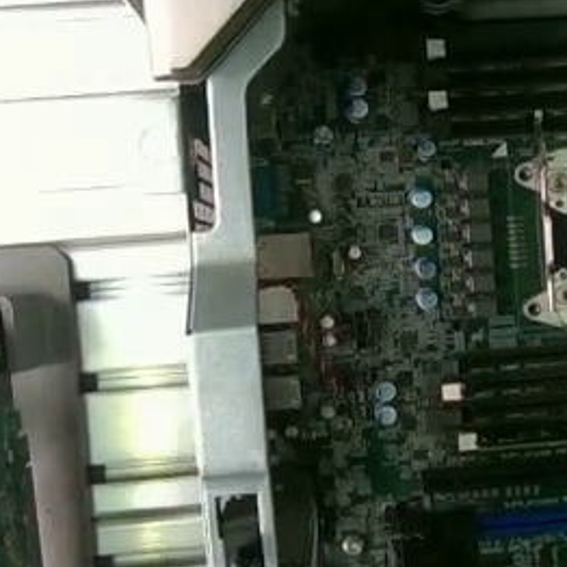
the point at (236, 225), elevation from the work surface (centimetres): 15.1
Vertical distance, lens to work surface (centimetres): 36.9
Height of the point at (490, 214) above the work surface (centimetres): 1.9
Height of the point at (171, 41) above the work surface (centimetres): 16.2
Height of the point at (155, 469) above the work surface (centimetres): 0.0
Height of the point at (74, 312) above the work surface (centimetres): 0.0
